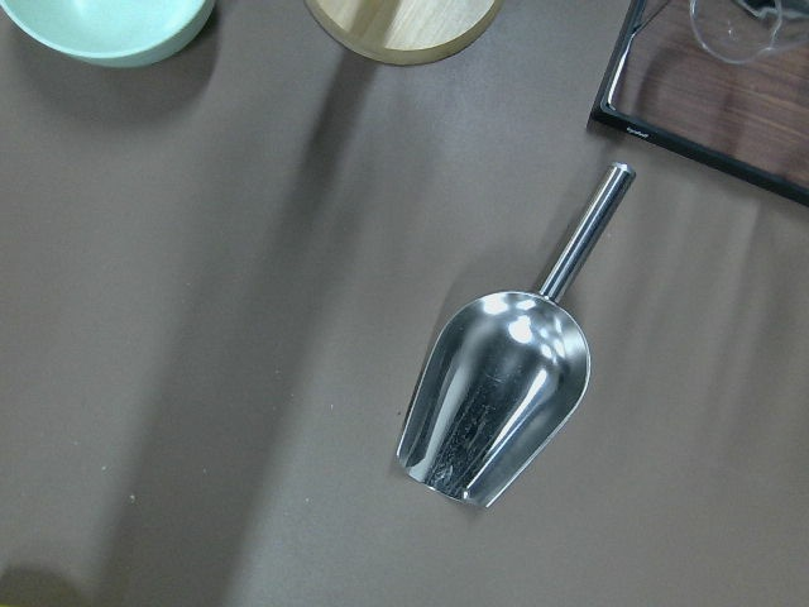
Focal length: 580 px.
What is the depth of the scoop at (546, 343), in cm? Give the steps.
Physical size ≈ 8.1 cm
Edges: (486, 295), (589, 377)
Apparent size = √((589 − 486)² + (377 − 295)²) = 132 px
Depth = focal length × physical size / apparent size = 580 × 8.1 / 132 = 35.6 cm
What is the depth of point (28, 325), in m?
0.381
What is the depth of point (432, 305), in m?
0.401
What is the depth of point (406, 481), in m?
0.395
